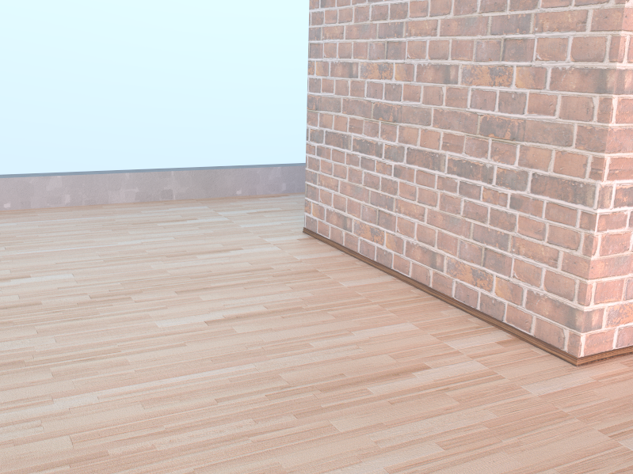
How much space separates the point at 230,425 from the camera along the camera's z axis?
50.5 inches

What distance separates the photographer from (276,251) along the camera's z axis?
8.19ft

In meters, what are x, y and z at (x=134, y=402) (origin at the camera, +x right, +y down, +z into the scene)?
(-0.35, 0.32, 1.36)

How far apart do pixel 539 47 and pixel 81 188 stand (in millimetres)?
2210

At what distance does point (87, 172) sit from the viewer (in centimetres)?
323

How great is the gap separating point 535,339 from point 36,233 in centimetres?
187

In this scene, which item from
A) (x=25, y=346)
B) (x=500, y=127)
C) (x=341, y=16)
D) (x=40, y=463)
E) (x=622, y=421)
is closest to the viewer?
(x=40, y=463)

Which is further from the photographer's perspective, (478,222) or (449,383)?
(478,222)

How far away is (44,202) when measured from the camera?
10.2ft

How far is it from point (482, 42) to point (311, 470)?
116cm

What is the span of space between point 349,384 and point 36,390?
628mm

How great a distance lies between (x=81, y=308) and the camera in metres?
1.87

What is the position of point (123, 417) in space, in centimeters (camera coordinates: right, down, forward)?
(-36, 34, 130)

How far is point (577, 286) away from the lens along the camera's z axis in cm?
156

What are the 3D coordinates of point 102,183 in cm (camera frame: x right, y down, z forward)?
(-96, -24, 320)

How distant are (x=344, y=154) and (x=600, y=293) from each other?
1.13 metres

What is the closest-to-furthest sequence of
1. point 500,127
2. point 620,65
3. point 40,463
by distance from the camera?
point 40,463 < point 620,65 < point 500,127

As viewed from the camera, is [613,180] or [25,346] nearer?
[613,180]

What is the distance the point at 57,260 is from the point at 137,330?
720 millimetres

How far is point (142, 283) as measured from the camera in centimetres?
209

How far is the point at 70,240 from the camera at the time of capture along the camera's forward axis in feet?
8.44

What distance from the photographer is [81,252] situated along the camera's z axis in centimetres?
242

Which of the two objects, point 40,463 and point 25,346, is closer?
point 40,463
